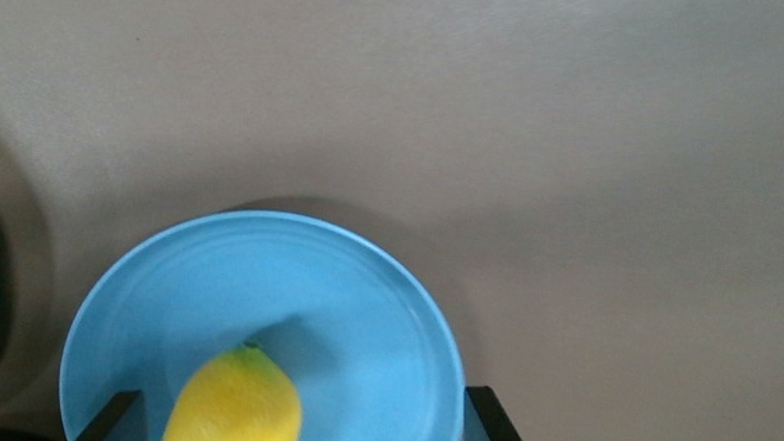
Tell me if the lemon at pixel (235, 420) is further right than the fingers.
no
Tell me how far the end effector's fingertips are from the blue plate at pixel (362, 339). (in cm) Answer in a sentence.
Right now, the blue plate at pixel (362, 339) is 12 centimetres from the gripper tips.
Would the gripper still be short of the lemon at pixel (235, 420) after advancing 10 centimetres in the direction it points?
no
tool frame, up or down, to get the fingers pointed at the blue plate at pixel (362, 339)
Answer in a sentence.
In the end effector's frame, the vertical direction toward the blue plate at pixel (362, 339) is down.
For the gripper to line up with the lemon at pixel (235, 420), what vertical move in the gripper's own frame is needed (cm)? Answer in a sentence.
To bring the jaws onto the lemon at pixel (235, 420) vertically in the wrist view, the gripper should travel 4 centimetres down.
